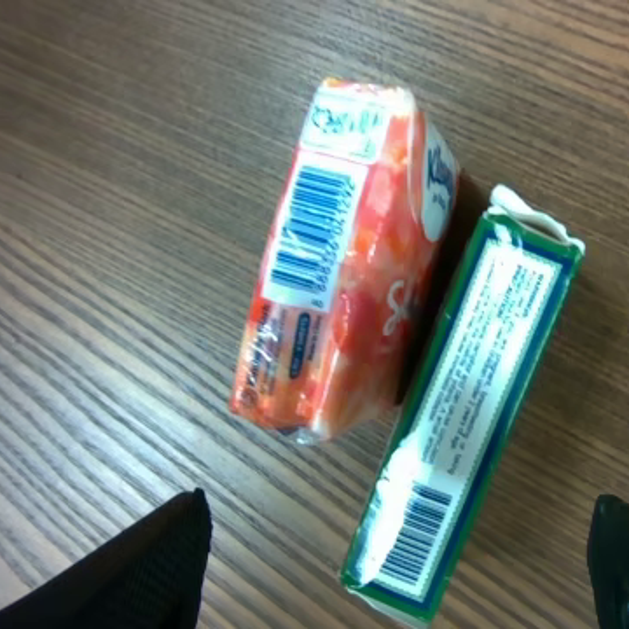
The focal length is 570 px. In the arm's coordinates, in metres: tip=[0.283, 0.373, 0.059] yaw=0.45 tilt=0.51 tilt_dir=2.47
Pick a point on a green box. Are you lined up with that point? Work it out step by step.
Green box: at (467, 411)
Spot straight below the gripper: (433, 470)
Error right in the picture ≈ 0.008 m
Error up in the picture ≈ 0.014 m
Picture right, in the arm's axes = (cos(yaw), sin(yaw)) = (cos(0.45), sin(0.45)) = (0.900, 0.435)
Picture up, in the arm's axes = (-sin(yaw), cos(yaw)) = (-0.435, 0.900)
Move = error right · picture right + error up · picture up = 0.008 · (0.900, 0.435) + 0.014 · (-0.435, 0.900) = (0.001, 0.016) m
New position = tip + move = (0.283, 0.373) + (0.001, 0.016) = (0.284, 0.389) m
Length of the move = √(0.001² + 0.016²) = 0.016 m
Lined up (within 0.02 m)? 0.016 < 0.02, so yes
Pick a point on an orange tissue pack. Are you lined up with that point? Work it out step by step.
Orange tissue pack: at (343, 262)
Spot straight below the gripper: (433, 470)
Error right in the picture ≈ -0.015 m
Error up in the picture ≈ 0.045 m
Picture right, in the arm's axes = (cos(yaw), sin(yaw)) = (cos(0.45), sin(0.45)) = (0.900, 0.435)
Picture up, in the arm's axes = (-sin(yaw), cos(yaw)) = (-0.435, 0.900)
Move = error right · picture right + error up · picture up = -0.015 · (0.900, 0.435) + 0.045 · (-0.435, 0.900) = (-0.033, 0.034) m
New position = tip + move = (0.283, 0.373) + (-0.033, 0.034) = (0.250, 0.407) m
Length of the move = √((-0.033)² + 0.034²) = 0.047 m
Lined up (within 0.02 m)? 0.047 ≥ 0.02, so no
